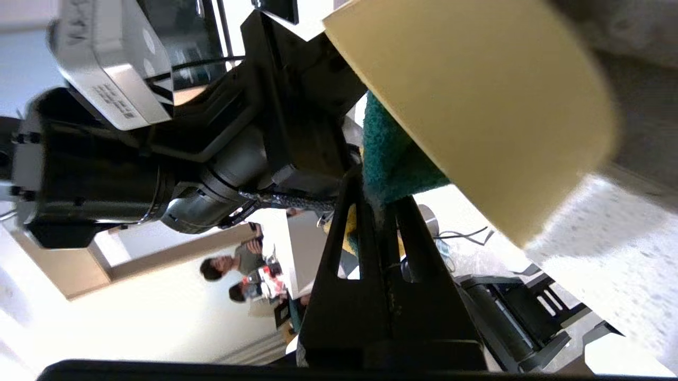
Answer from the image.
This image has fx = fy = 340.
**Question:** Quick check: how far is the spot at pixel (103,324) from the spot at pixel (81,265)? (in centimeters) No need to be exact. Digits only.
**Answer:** 74

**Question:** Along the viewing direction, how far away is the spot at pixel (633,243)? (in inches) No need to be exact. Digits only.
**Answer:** 8

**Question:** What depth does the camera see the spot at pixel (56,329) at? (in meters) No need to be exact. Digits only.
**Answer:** 3.05

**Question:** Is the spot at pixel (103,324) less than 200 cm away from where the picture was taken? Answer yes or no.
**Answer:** no

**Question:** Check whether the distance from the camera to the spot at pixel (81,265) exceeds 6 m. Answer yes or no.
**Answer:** no

